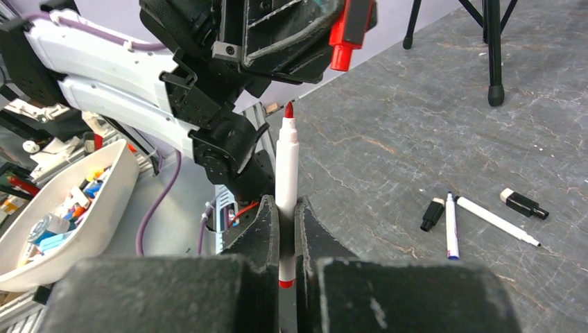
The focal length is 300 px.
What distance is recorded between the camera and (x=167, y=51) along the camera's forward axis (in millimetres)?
340

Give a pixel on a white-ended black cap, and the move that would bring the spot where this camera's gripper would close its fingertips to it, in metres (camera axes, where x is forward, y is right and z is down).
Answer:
(523,202), offset (0.137, 0.225, 0.017)

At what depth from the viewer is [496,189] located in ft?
1.045

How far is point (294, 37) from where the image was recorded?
15.6 centimetres

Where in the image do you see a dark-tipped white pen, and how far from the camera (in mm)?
(496, 220), 292 mm

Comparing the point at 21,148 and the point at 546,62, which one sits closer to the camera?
the point at 546,62

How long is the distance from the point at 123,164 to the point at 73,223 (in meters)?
0.161

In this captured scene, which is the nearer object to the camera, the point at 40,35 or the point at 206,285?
the point at 206,285

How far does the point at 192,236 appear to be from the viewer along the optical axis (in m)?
0.495

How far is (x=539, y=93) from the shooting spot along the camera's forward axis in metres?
0.379

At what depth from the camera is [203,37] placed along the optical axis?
275 millimetres

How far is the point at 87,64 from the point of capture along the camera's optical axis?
0.346 metres

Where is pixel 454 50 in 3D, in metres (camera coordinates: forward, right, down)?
(0.522, 0.284, -0.204)

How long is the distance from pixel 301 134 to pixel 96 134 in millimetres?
774

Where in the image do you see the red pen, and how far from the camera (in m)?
(286, 167), 0.122 m

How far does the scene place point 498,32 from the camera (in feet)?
1.192

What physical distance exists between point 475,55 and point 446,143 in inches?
8.06

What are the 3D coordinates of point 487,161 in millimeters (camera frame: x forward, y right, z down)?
(347, 227, -7)

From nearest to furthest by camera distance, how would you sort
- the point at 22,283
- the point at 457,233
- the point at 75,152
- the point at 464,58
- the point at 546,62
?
the point at 457,233 → the point at 546,62 → the point at 464,58 → the point at 22,283 → the point at 75,152

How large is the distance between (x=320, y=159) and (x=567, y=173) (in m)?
0.299
